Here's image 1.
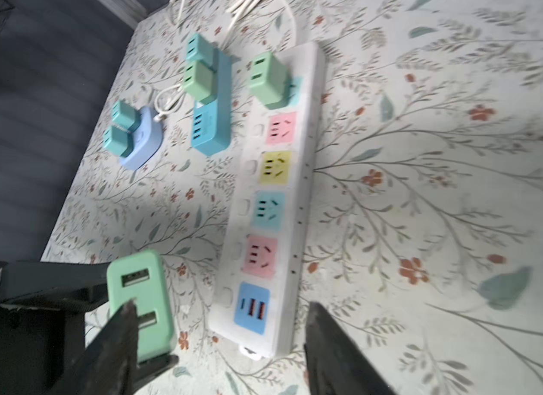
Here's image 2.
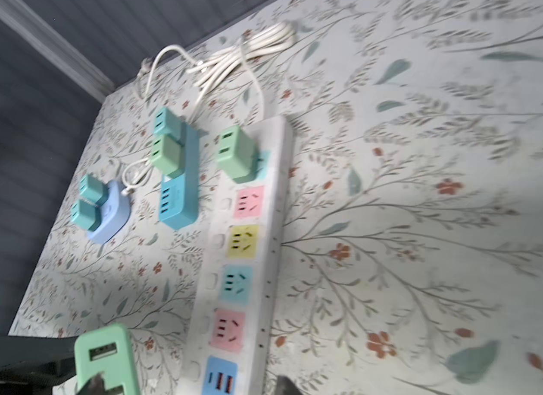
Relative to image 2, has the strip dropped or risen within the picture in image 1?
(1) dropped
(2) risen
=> 2
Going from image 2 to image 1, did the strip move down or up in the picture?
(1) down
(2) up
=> 2
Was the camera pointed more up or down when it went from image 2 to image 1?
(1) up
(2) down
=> 2
